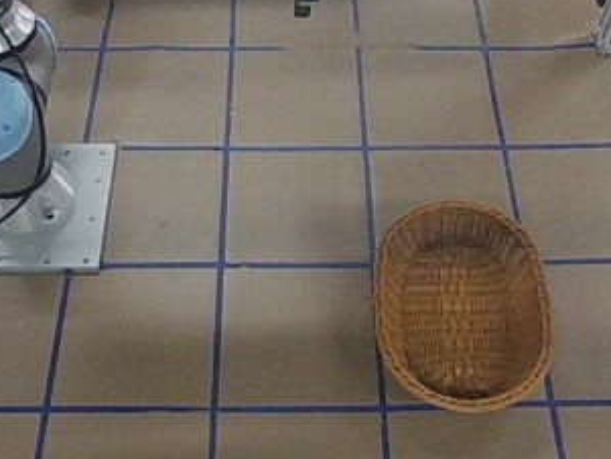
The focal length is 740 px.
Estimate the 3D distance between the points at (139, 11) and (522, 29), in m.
0.752
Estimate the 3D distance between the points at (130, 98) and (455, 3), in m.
0.668
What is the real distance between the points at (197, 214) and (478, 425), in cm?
55.6
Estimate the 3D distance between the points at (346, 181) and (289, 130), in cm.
15.0
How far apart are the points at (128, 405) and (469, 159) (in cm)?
70.4
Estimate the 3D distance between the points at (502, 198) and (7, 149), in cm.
77.8
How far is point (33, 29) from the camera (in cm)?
108.8
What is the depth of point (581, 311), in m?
1.136
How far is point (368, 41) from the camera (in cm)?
143.6
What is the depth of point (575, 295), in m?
1.154
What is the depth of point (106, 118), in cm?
133.6
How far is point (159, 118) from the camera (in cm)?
133.5
